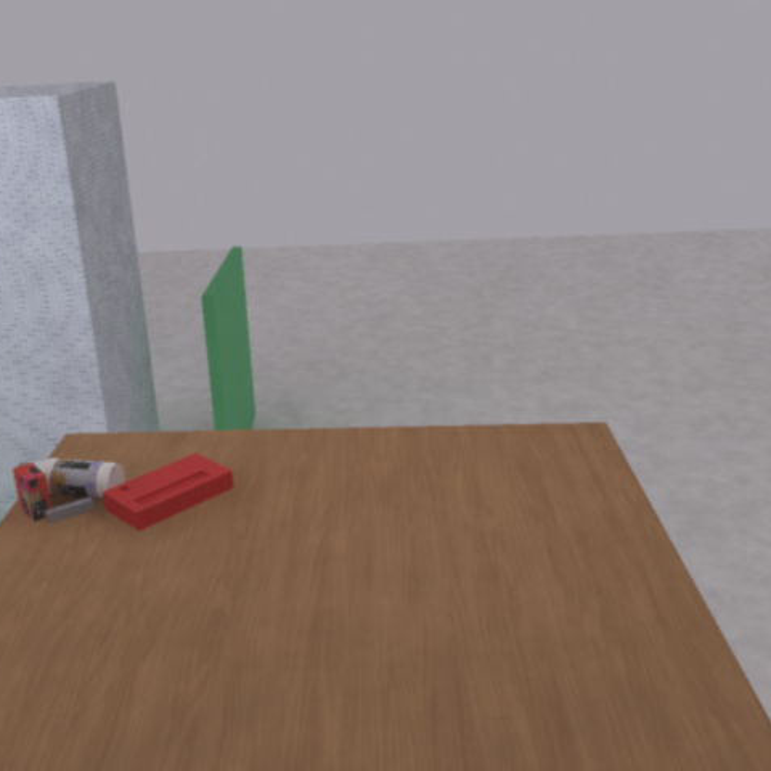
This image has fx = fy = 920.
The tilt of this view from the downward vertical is 68°.
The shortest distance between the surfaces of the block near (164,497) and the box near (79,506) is 1.3cm.
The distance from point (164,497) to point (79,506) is 10.3cm.
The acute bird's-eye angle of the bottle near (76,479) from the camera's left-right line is 10°.
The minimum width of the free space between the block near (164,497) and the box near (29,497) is 5.9cm.
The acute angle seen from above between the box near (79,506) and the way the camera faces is 55°.
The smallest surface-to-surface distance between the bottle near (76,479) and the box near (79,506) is 0.6cm.
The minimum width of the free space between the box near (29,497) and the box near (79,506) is 0.7cm.
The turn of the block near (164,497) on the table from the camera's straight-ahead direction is 43°.
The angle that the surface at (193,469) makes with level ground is 4°.
